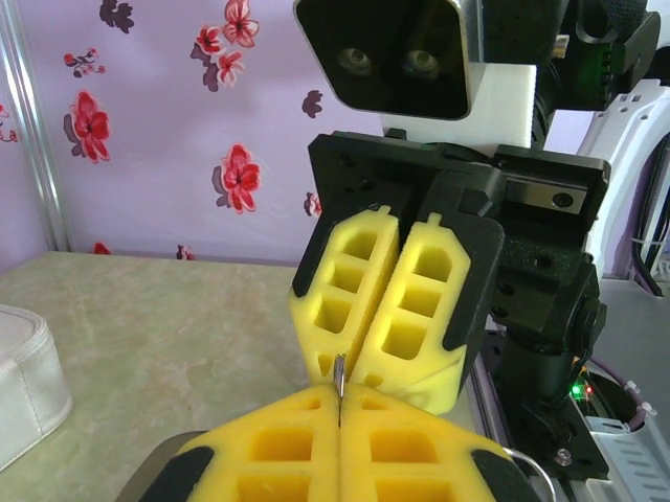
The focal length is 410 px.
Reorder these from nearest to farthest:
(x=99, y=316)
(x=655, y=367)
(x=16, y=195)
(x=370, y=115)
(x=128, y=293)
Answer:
1. (x=655, y=367)
2. (x=99, y=316)
3. (x=128, y=293)
4. (x=370, y=115)
5. (x=16, y=195)

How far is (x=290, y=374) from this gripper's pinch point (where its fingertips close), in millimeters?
362

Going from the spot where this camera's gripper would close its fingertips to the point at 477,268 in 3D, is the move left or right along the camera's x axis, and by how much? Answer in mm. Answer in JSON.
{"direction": "right", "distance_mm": 37}

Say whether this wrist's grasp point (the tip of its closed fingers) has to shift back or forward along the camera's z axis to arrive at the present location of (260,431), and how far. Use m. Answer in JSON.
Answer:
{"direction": "back", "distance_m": 0.025}

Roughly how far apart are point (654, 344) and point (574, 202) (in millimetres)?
509

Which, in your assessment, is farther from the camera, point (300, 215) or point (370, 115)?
point (300, 215)

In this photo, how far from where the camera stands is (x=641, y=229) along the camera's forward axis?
2.071ft

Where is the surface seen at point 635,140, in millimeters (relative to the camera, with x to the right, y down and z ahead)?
(254, -93, 344)

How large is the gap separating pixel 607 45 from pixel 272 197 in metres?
0.571

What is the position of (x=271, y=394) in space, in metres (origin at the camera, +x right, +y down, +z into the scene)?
(-0.064, 0.145, 0.412)

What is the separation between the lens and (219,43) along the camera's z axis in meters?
0.631

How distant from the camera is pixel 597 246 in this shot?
32.9 centimetres

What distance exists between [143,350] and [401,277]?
44.6cm

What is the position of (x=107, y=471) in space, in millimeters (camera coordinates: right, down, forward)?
(-183, 177, 327)

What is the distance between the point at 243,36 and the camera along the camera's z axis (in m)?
0.623

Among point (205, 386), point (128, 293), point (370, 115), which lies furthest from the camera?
point (370, 115)

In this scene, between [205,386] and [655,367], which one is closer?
[205,386]

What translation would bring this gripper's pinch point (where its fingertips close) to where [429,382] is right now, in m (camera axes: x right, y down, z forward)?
(0.023, 0.004, 0.010)

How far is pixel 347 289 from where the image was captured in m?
0.128

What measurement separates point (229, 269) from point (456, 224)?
1.991 feet

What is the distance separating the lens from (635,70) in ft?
0.695

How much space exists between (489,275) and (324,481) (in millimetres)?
73

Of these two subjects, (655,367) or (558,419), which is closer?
(558,419)

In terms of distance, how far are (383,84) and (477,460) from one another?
0.095m

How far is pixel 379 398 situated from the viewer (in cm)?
8.1

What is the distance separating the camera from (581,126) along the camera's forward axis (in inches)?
23.95

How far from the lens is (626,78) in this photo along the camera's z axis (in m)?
0.212
